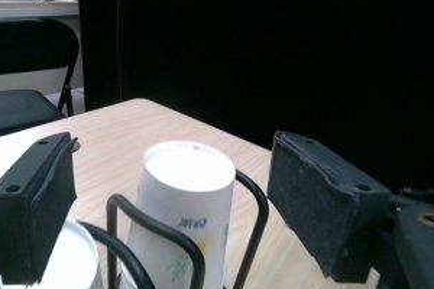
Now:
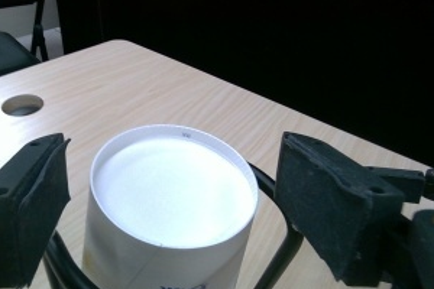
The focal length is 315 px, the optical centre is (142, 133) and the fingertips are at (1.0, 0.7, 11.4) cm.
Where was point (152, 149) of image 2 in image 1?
[169, 155]
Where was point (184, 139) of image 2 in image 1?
[194, 151]
